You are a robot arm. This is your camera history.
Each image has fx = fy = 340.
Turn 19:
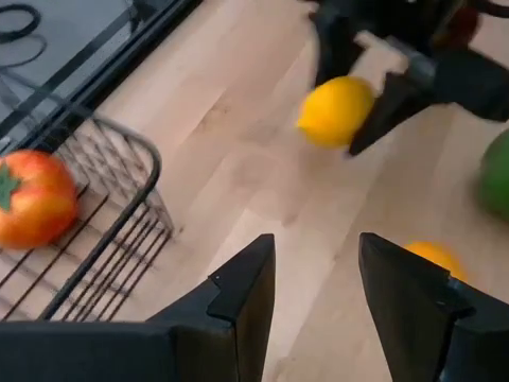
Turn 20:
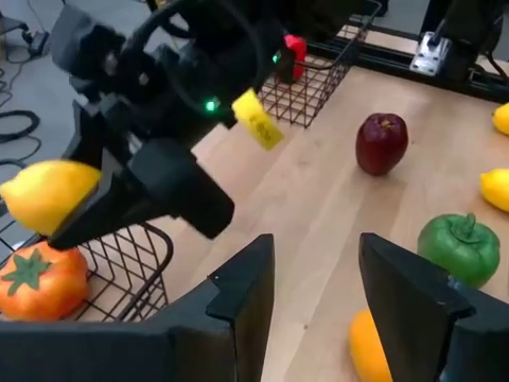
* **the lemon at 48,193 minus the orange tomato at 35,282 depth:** -11 cm
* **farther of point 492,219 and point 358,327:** point 492,219
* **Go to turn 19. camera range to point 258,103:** 37 cm
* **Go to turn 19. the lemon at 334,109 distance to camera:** 23 cm
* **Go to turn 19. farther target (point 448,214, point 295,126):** point 295,126
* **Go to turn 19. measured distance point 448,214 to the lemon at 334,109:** 16 cm
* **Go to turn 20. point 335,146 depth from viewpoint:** 53 cm
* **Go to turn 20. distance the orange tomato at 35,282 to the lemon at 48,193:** 15 cm
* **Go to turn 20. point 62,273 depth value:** 34 cm
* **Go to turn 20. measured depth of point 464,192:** 46 cm
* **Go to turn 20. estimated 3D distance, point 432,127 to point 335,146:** 18 cm
